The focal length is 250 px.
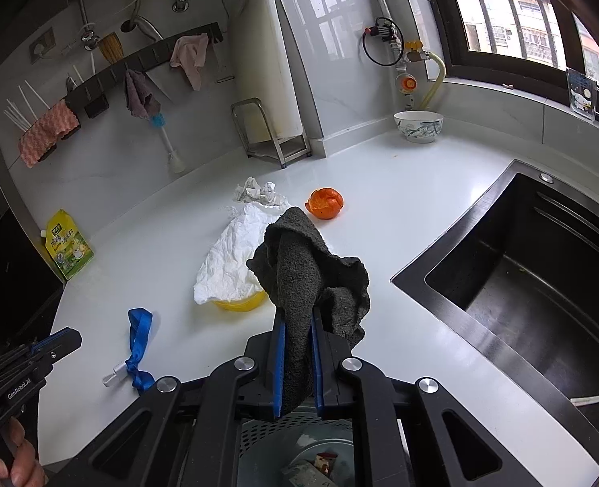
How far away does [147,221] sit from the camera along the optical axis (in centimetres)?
55.2

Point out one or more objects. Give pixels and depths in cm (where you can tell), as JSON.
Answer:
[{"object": "grey trash bin", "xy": [295, 459], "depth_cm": 32.4}, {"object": "black sink", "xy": [536, 275]}, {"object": "dark grey cloth", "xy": [306, 266], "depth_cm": 12.0}]

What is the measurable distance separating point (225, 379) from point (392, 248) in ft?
0.761

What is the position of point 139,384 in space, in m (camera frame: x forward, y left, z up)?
(0.181, 0.162, -0.139)

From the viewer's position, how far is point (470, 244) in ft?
0.835

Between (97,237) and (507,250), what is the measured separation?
1.031 metres

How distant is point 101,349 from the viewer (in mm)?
243

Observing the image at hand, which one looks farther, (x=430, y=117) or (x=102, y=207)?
(x=102, y=207)

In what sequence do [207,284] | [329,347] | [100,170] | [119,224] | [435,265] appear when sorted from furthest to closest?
[119,224], [100,170], [207,284], [435,265], [329,347]

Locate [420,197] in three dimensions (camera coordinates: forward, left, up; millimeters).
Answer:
(319, -172, 68)

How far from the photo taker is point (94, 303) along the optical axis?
338 millimetres

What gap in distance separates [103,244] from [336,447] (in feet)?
2.468

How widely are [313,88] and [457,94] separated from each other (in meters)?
0.357

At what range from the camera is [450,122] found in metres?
0.491

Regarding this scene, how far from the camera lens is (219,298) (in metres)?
0.240

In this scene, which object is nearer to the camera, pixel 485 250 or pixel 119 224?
pixel 485 250

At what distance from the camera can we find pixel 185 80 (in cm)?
48.6

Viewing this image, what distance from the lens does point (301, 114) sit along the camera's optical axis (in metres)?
0.498
